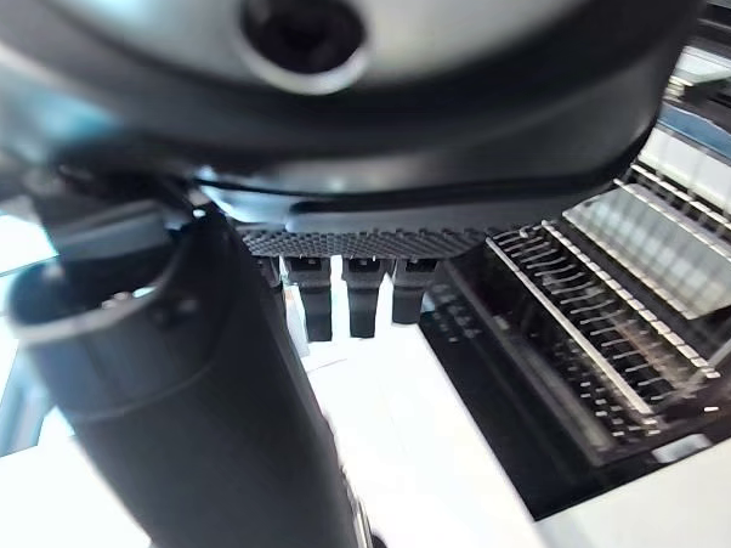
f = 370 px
the point at (230, 385) camera distance: 5.6 cm
the point at (710, 465) depth value: 35.1 cm
range the point at (710, 465) to the point at (363, 170): 49.1 cm
viewer distance to the point at (339, 74): 4.3 cm
distance from camera to the point at (13, 216): 4.8 cm
